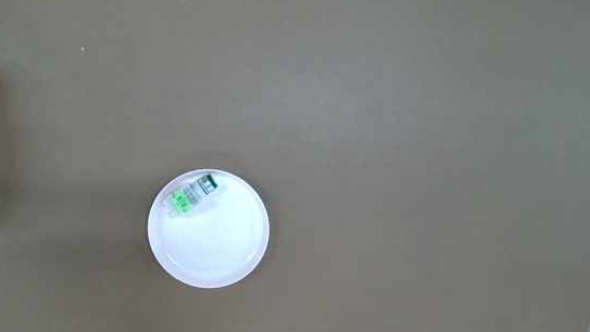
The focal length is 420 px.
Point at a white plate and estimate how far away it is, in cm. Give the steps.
Position in the image: (209, 247)
Edges: (148, 228), (269, 228)
Span in the image = 269 − 148 = 121 px
Actual span ≈ 18.4 cm
Distance = focal length × actual span / span in the image = 420 × 18.4 / 121 = 63.9 cm
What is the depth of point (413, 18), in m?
0.602
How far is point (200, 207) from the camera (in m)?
0.645
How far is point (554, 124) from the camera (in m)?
0.630
